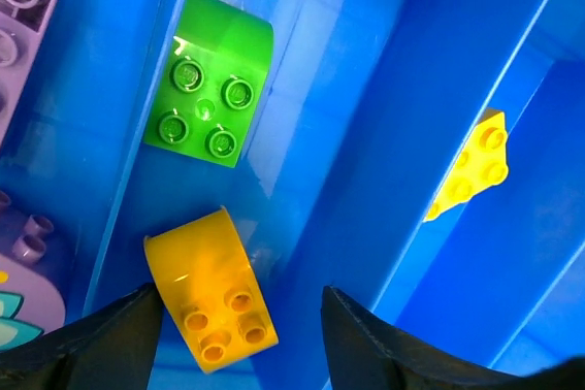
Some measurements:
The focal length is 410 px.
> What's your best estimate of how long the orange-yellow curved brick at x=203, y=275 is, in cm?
5.4 cm
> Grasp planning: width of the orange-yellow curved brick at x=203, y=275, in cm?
3.0 cm
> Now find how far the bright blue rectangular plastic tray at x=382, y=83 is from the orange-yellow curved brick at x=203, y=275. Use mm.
97 mm
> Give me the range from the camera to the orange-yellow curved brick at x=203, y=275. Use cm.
13.3 cm
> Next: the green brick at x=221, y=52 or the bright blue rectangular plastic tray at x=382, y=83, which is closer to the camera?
The green brick
